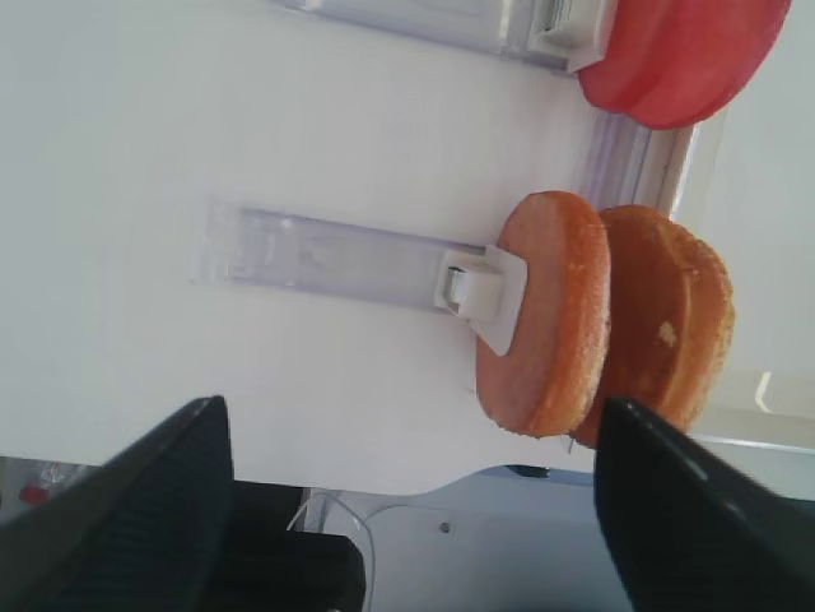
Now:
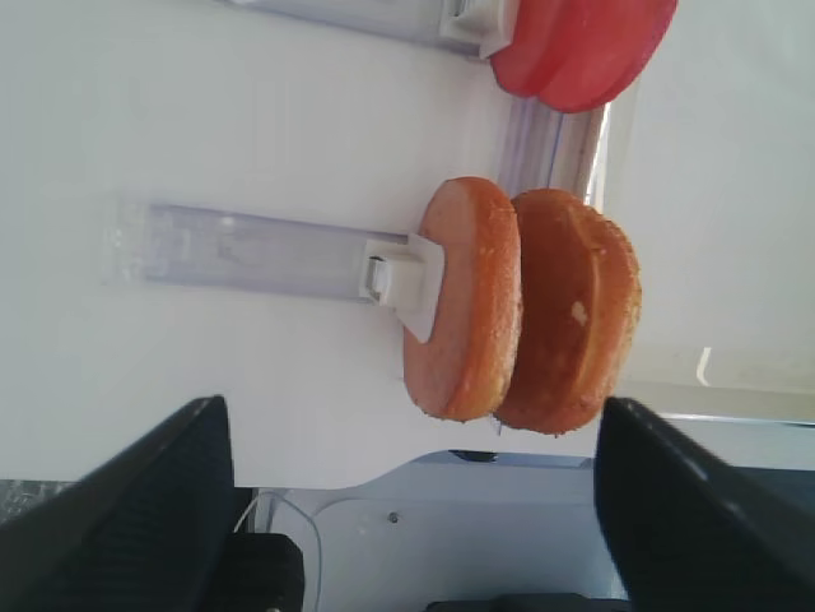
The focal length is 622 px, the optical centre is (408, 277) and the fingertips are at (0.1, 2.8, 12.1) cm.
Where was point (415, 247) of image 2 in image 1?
[494, 260]
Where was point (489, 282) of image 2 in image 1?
[577, 298]
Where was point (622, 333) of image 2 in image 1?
[712, 356]
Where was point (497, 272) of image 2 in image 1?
[586, 288]
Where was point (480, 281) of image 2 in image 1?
[568, 296]
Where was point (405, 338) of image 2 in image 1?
[479, 350]
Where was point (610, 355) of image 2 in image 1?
[699, 378]
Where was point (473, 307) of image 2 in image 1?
[559, 323]
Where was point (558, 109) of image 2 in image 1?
[648, 125]
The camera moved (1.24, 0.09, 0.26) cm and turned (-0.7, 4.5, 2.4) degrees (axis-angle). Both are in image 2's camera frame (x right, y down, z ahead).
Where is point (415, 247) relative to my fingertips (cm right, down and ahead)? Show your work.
In image 1: (494, 260)
Lens distortion: small
Corrected for the turn = (494, 260) rotated by (0.7, -4.5, -2.4) degrees = (444, 250)
Parallax in x = 444 - 415 = 29 px
Pixels from centre = 444 - 408 = 36 px
Depth = (focal length × move right - pixels from centre × move ahead) / parallax = (622 × 1.24 - 36 × 0.26) / 29 = (771.28 - 9.36) / 29 = 761.92 / 29 = 26.3 cm
Right of the camera = (x - centre x) × depth / focal length = (415 - 408) × 26.3 / 622 = 0.3 cm
Down from the camera = (y - centre y) × depth / focal length = (247 - 277) × 26.3 / 622 = -1.3 cm
Offset = (right, down, depth) - fingertips = (0.3, -1.3, 26.3) - (0.1, 2.8, 12.1) = (0.2, -4.1, 14.2) cm
If I closed now, would that point be between the fingertips? no
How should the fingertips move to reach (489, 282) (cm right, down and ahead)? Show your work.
In image 1: (577, 298)
Lens distortion: small
Corrected for the turn = (577, 298) rotated by (0.7, -4.5, -2.4) degrees = (526, 284)
Parallax in x = 526 - 489 = 37 px
Pixels from centre = 526 - 408 = 118 px
Depth = (focal length × move right - pixels from centre × move ahead) / parallax = (622 × 1.24 - 118 × 0.26) / 37 = (771.28 - 30.68) / 37 = 740.6 / 37 = 20.0 cm
Right of the camera = (x - centre x) × depth / focal length = (489 - 408) × 20.0 / 622 = 2.6 cm
Down from the camera = (y - centre y) × depth / focal length = (282 - 277) × 20.0 / 622 = 0.2 cm
Offset = (right, down, depth) - fingertips = (2.6, 0.2, 20.0) - (0.1, 2.8, 12.1) = (2.5, -2.6, 7.9) cm
If I closed now, would that point be between the fingertips? no
